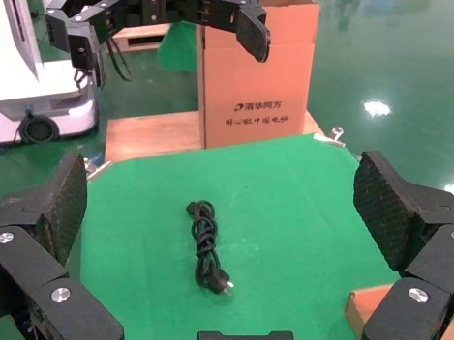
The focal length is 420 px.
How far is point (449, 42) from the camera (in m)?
2.846
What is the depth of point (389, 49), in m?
2.790
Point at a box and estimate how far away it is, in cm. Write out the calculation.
Location: (252, 91)
Endpoints: (199, 67), (312, 62)
Apparent size = √((312 − 199)² + (67 − 62)²) = 113 px
Actual size ≈ 44.0 cm
Distance = focal length × actual size ÷ apparent size = 420 × 44.0 ÷ 113 = 163.5 cm
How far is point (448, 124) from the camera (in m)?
2.034
